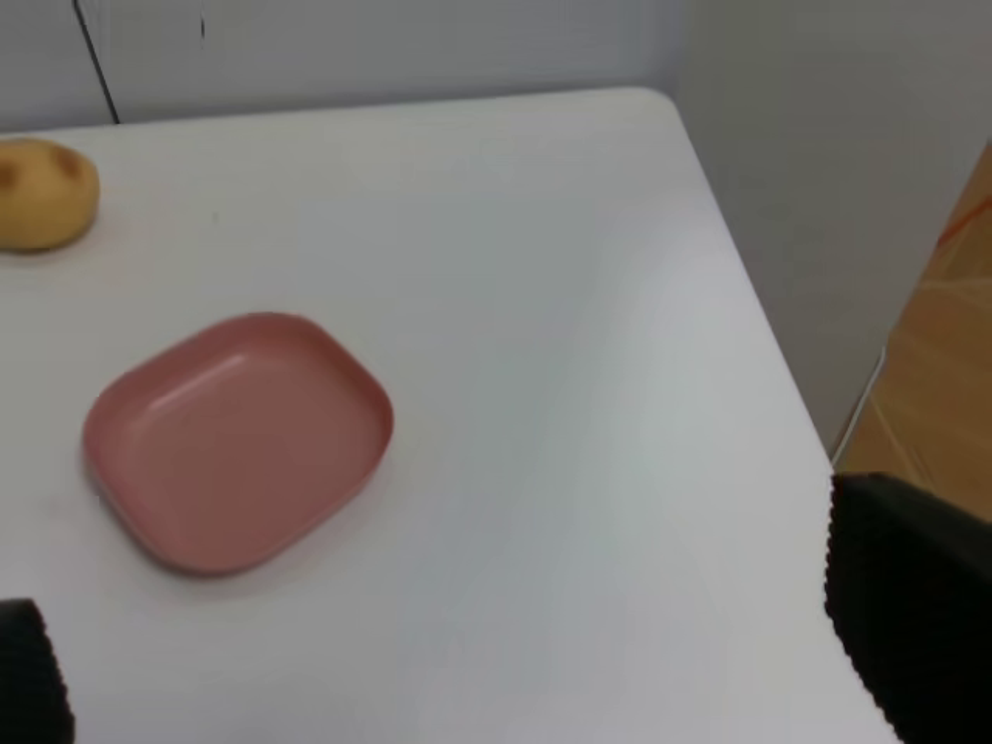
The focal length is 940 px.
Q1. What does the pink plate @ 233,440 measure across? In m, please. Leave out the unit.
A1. 0.138

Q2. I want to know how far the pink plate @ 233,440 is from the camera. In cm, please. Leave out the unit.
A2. 47.7

